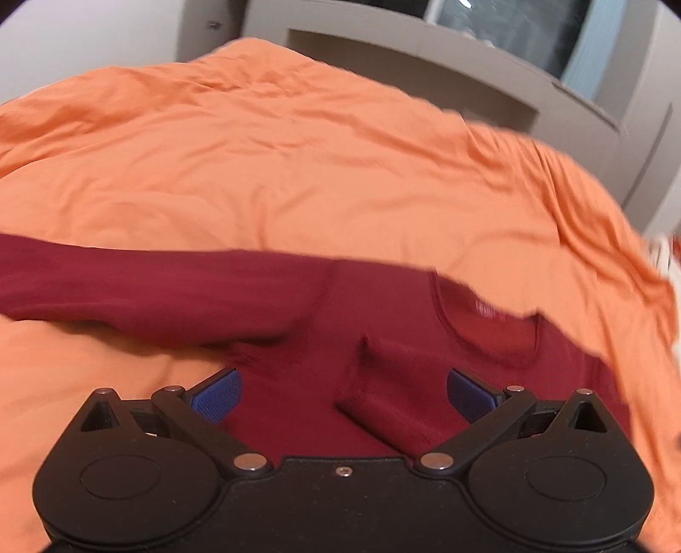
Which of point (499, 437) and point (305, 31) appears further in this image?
point (305, 31)

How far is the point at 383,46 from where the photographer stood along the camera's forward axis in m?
1.224

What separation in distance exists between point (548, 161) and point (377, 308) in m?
0.690

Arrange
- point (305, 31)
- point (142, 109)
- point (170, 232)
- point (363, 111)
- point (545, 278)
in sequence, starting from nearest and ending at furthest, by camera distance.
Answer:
point (170, 232) → point (545, 278) → point (142, 109) → point (363, 111) → point (305, 31)

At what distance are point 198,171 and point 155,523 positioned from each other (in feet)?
1.563

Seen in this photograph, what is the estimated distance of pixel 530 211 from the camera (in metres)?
0.613

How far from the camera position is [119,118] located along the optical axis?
0.459 metres

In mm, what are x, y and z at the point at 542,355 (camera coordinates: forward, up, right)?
(315, -71, 229)

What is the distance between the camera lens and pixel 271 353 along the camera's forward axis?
0.801ft

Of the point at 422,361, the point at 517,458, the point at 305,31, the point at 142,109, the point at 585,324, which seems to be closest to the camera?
the point at 517,458

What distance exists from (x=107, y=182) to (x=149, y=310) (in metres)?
0.295

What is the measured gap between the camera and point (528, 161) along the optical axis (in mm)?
647

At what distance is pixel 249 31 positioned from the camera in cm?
126.5

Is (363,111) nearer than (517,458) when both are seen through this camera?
No

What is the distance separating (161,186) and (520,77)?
5.340ft

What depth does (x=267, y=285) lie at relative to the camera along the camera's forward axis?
27.5 cm

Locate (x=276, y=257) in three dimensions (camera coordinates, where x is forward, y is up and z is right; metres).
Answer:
(0.306, 0.036, -0.069)

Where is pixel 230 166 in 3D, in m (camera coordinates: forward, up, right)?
(0.443, 0.198, -0.179)

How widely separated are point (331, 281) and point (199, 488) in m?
0.252

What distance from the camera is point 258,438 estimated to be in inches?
7.65

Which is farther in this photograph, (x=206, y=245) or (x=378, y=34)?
(x=378, y=34)

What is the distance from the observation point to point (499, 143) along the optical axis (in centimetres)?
66.9
